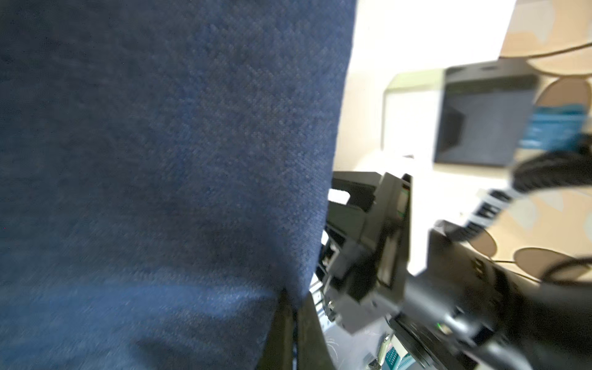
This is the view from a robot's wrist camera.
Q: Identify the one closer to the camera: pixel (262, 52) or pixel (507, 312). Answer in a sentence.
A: Looking at pixel (262, 52) and pixel (507, 312), what sits nearer the lens is pixel (262, 52).
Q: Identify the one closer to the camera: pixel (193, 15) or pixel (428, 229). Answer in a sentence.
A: Looking at pixel (193, 15) and pixel (428, 229), what sits nearer the lens is pixel (193, 15).
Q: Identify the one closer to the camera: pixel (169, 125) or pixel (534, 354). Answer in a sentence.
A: Looking at pixel (169, 125) and pixel (534, 354), what sits nearer the lens is pixel (169, 125).
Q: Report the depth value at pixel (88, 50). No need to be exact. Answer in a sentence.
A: The camera sees pixel (88, 50) at a depth of 67 millimetres.
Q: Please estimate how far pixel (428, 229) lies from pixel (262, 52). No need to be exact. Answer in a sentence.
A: Between pixel (428, 229) and pixel (262, 52), the distance is 105 millimetres.
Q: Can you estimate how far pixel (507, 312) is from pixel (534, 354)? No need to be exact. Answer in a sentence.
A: Between pixel (534, 354) and pixel (507, 312), the distance is 18 millimetres.
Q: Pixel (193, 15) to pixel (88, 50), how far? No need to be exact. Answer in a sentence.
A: The vector from pixel (193, 15) to pixel (88, 50) has a length of 36 millimetres.
